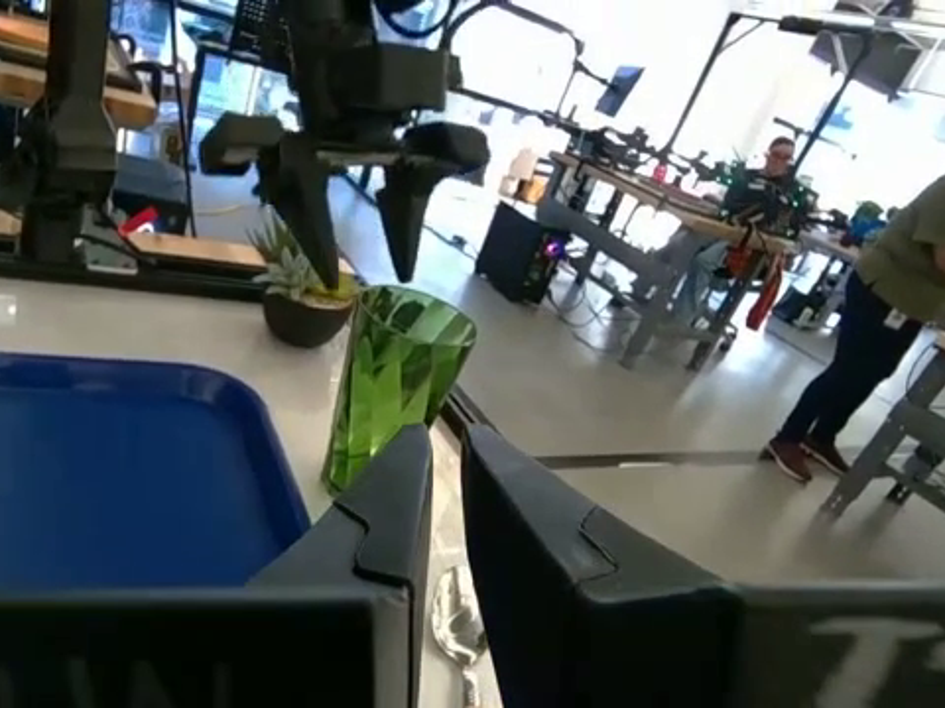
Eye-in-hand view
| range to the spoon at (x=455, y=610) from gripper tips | 14 inches |
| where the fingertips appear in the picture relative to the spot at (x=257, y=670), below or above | above |
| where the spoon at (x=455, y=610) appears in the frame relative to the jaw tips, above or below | below |
